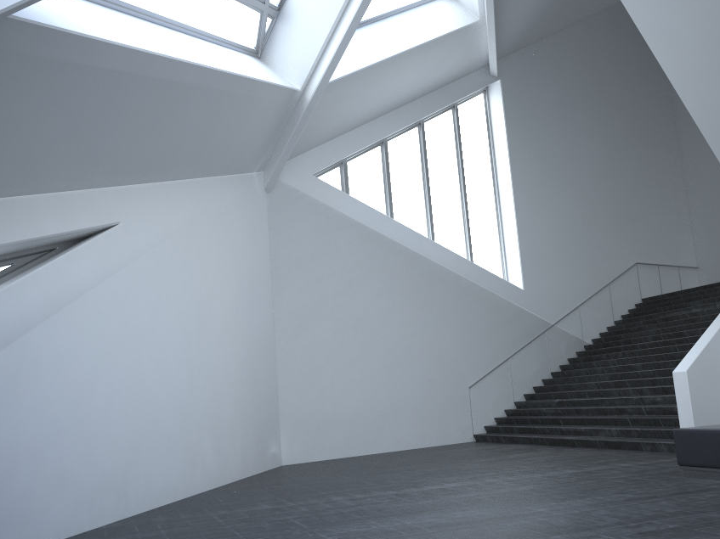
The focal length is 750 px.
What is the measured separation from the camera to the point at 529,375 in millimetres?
19413

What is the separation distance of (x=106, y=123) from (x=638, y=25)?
30.7 feet

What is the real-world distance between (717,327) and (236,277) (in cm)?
838

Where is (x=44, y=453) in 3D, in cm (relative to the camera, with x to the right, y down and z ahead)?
(-314, 183, 740)

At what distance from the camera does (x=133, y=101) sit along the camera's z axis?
8.76m

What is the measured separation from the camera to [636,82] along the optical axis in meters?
24.9

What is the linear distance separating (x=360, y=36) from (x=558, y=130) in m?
8.26

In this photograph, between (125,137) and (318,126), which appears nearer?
(125,137)

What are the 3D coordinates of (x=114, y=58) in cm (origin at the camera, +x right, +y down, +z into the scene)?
(-255, -219, 779)

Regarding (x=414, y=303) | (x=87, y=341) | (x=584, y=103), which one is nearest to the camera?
(x=87, y=341)

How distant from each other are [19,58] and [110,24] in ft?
6.40

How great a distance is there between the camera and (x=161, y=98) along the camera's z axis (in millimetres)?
9340

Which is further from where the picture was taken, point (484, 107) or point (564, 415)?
point (484, 107)

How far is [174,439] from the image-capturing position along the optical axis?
1026cm

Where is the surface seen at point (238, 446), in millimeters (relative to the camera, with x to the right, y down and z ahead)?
(-2043, 2971, 12580)

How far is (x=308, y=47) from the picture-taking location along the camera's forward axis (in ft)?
44.8

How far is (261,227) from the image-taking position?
15113 millimetres

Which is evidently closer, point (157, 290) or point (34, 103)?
point (34, 103)

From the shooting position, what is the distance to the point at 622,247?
22.8m

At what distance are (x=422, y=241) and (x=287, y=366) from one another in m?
4.85

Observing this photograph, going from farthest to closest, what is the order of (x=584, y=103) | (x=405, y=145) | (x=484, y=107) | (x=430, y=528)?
(x=584, y=103) > (x=484, y=107) > (x=405, y=145) > (x=430, y=528)

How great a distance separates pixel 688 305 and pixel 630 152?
626cm

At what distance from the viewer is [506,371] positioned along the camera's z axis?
1893cm
